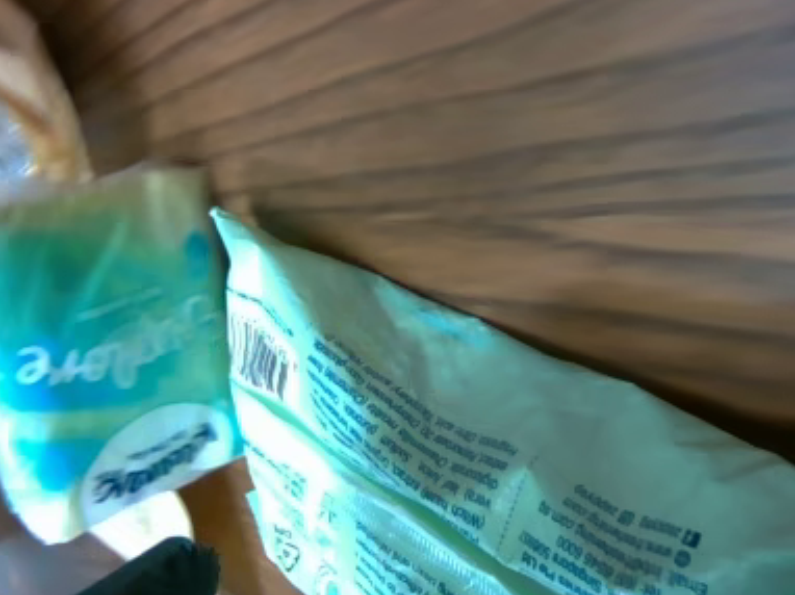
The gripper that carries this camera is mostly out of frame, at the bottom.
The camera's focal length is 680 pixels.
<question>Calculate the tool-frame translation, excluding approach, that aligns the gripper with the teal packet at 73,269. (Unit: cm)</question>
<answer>Left: 7.5 centimeters, up: 2.8 centimeters.</answer>
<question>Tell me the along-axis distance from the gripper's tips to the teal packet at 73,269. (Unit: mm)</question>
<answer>About 48 millimeters.</answer>
